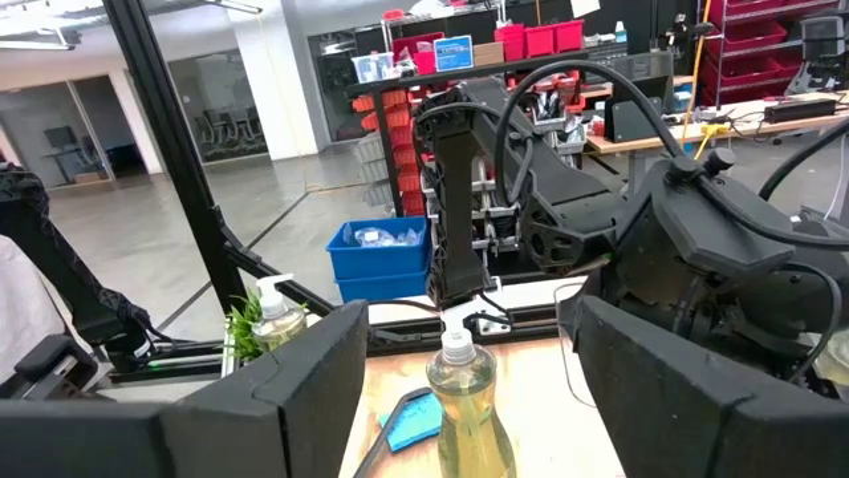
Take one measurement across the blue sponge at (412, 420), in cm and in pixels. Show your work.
True size: about 5.1 cm
Opposite edges: (406, 405), (420, 439)
Apparent size = sqrt((420 - 406)^2 + (439 - 405)^2) = 37 px
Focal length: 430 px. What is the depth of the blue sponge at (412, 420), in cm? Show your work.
Depth = focal length * true size / apparent size = 430 * 5.1 / 37 = 59.3 cm
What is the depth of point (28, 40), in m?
4.53
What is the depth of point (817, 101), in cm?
199.8
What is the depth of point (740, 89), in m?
4.33
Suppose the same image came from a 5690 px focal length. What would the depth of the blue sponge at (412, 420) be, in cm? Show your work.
Depth = focal length * true size / apparent size = 5690 * 5.1 / 37 = 784.3 cm
